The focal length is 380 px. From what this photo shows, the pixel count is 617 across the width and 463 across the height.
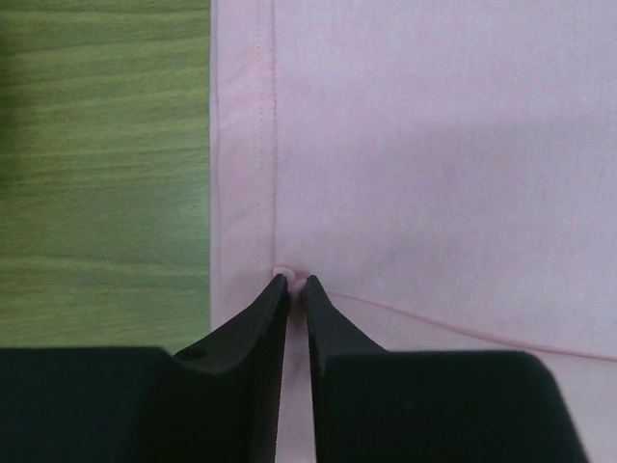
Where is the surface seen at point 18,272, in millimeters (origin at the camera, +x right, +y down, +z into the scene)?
(-131, 16, 167)

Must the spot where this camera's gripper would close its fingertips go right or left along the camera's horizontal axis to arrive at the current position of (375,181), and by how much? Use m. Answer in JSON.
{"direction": "right", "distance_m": 0.031}

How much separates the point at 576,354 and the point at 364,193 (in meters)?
0.104

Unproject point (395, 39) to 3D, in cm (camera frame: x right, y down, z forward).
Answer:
(3.2, -7.4, 14.1)

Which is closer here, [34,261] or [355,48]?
[355,48]

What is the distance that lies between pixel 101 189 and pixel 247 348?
0.119 metres

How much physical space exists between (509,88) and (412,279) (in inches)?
3.16

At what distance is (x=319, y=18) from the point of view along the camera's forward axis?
143mm

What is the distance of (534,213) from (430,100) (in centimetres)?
5.9

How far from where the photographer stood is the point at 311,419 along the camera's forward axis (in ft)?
0.527

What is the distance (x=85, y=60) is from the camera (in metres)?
0.154

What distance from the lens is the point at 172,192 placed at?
15.7cm

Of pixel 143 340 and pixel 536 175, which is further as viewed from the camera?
pixel 143 340

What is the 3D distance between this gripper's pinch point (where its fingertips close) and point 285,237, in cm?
1.9

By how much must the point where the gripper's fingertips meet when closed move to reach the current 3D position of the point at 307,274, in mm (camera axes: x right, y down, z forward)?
(5, -3, 5)

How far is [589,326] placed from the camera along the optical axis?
14.5cm

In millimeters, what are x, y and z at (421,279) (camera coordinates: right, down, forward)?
(44, 17, 150)

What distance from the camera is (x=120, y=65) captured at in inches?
6.03

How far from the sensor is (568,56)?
13.6 centimetres

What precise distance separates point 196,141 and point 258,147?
0.088 feet

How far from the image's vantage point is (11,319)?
0.170 m

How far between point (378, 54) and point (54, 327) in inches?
7.12

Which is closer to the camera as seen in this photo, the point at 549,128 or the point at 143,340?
the point at 549,128

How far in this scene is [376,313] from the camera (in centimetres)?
15.4

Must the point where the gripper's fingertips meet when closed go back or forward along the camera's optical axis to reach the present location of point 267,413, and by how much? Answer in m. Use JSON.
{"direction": "back", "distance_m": 0.051}
